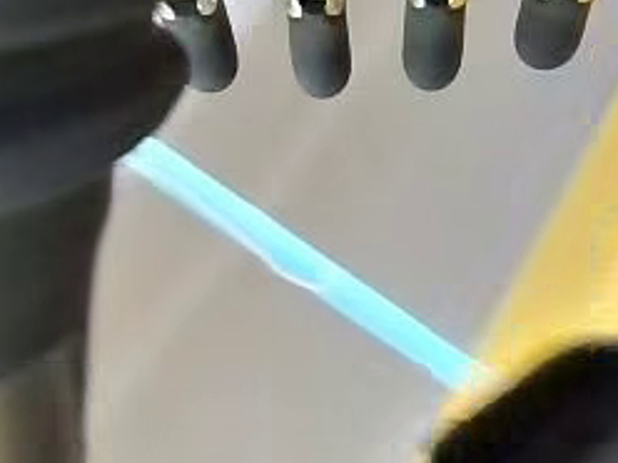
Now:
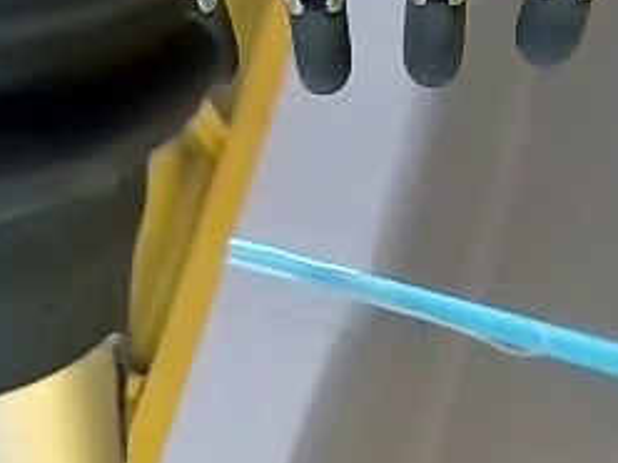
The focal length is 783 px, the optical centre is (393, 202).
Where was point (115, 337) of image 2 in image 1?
on the gripper
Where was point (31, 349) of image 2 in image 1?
on the gripper
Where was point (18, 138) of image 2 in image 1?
on the gripper
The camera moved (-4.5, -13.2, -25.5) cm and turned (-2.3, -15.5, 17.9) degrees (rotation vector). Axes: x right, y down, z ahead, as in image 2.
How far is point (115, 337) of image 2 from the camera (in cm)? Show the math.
In image 1: it moves with the camera, so can't triangulate
Estimated depth ≈ 8.5 cm
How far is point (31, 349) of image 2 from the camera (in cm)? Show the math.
In image 1: it moves with the camera, so can't triangulate
Estimated depth ≈ 7.7 cm
